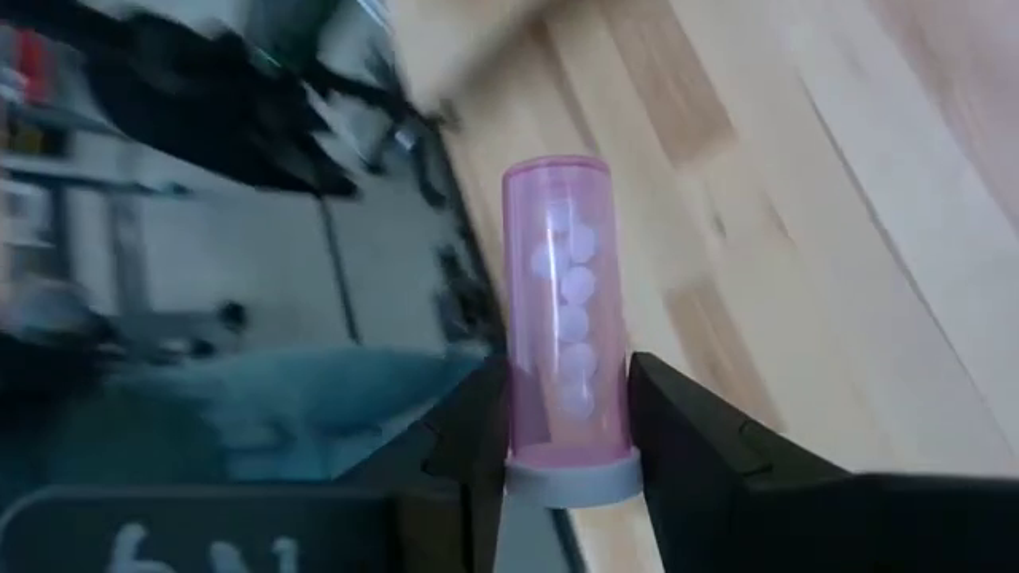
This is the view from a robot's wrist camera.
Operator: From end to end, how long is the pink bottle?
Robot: Roughly 2.6 in
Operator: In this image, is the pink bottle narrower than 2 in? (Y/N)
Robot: Y
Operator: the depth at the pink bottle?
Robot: Roughly 3.7 in
